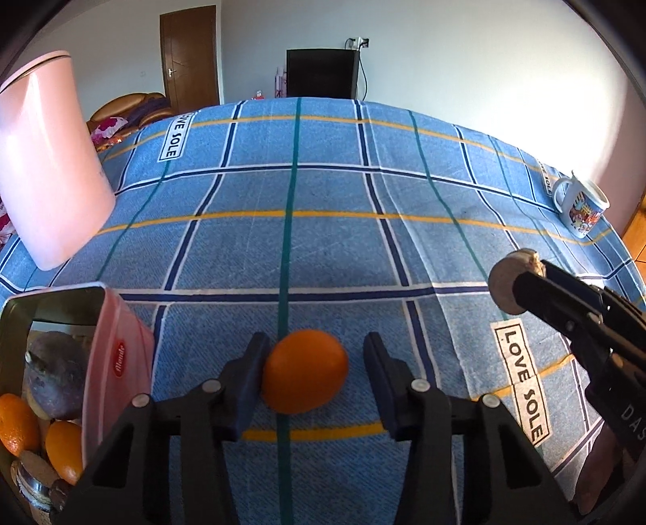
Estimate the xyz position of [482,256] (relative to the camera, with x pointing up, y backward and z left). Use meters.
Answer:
(0.018, -0.180, -0.146)

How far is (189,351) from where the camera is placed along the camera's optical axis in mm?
118

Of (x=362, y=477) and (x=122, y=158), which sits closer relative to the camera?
(x=362, y=477)

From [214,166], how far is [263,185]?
7.1cm

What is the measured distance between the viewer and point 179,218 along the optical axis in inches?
7.32

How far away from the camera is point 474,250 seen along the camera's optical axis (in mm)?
183

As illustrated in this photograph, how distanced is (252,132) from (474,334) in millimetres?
293

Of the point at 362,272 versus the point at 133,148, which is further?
the point at 133,148

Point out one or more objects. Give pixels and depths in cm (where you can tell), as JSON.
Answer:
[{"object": "tall pink kettle", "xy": [49, 162]}, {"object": "orange", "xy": [305, 370], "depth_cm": 9.1}, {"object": "pink tin", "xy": [117, 364], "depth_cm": 7.9}, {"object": "cloth-covered table", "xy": [323, 242], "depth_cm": 17.4}, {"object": "printed white mug", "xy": [582, 208]}, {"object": "purple fruit", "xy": [55, 380]}]

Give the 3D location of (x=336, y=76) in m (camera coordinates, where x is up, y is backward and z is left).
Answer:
(1.238, -1.157, -0.125)

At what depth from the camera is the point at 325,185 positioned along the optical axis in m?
0.225

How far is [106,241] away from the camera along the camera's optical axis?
16.9 cm

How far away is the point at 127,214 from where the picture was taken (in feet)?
0.636

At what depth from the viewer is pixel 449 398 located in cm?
7.1

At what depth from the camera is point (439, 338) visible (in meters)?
0.130

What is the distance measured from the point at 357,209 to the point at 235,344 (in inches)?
5.74

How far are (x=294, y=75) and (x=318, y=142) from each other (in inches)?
71.78

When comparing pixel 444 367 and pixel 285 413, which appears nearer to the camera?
pixel 285 413
